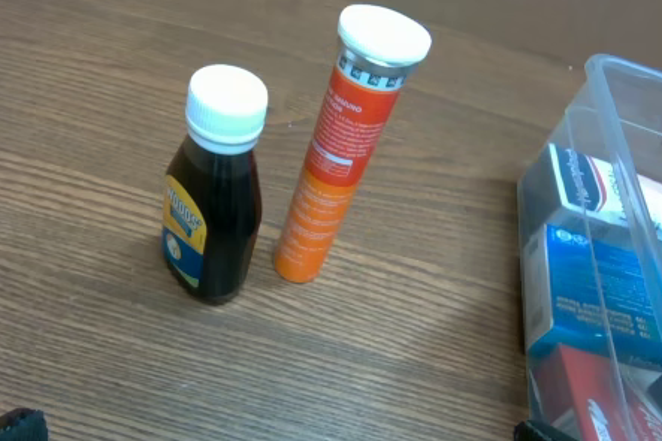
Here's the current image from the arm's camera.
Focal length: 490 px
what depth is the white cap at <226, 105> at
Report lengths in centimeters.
17.2 centimeters.
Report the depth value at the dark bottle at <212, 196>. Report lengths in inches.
7.8 inches.
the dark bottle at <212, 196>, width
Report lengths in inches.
1.6 inches.
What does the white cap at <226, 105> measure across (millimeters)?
28 millimeters.
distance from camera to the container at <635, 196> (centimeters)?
22.0 centimeters.
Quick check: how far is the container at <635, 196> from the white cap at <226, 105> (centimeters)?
19.0 centimeters.
